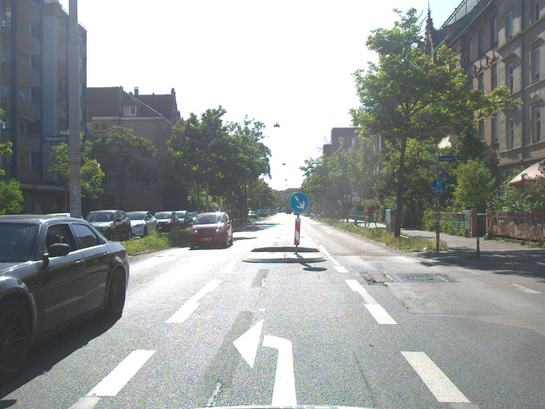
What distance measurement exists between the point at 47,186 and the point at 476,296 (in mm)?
47471

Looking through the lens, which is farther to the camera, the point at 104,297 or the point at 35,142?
the point at 35,142

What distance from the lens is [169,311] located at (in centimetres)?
830

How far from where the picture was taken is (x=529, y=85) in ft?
115

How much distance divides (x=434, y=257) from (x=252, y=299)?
982 centimetres

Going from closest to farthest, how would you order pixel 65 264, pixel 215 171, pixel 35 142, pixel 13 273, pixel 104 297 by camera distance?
pixel 13 273
pixel 65 264
pixel 104 297
pixel 215 171
pixel 35 142

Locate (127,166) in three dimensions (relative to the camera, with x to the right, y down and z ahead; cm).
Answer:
(-1629, -407, 6160)

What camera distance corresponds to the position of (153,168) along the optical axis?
6269cm

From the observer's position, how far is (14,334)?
16.6ft

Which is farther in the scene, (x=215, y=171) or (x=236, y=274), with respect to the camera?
(x=215, y=171)

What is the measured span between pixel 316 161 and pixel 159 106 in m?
24.3

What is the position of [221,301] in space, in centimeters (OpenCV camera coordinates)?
(-85, 153, 910)

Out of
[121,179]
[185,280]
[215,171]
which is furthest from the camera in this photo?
[121,179]

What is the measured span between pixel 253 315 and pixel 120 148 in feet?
182

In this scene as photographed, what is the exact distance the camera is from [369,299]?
30.4 feet

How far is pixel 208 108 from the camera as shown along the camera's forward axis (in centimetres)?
3780

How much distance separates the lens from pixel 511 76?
38.5 metres

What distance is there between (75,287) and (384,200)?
52.5m

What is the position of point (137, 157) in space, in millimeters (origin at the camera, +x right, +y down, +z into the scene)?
(-17927, -5860, 72550)

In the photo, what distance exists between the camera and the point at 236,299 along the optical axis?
9.22 meters

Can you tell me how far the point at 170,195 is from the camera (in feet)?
236

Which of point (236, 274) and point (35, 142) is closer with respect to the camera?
point (236, 274)

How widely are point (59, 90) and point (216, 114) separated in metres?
25.1
